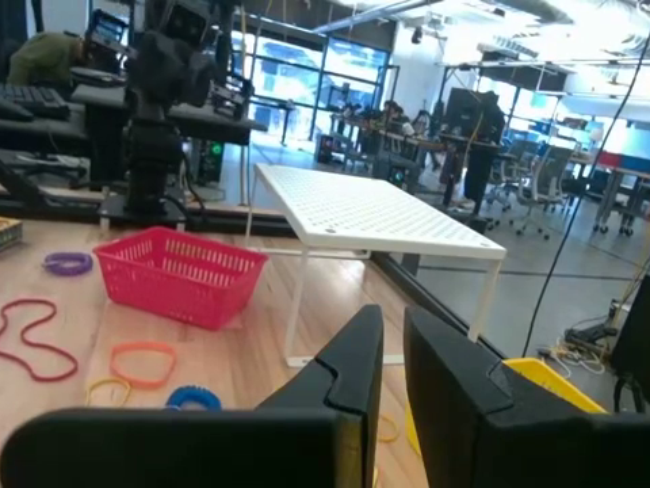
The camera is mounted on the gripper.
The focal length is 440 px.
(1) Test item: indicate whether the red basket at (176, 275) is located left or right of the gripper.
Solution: left
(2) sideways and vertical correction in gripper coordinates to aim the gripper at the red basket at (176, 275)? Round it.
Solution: left by 19cm; down by 12cm
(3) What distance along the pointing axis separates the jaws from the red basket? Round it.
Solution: 30cm
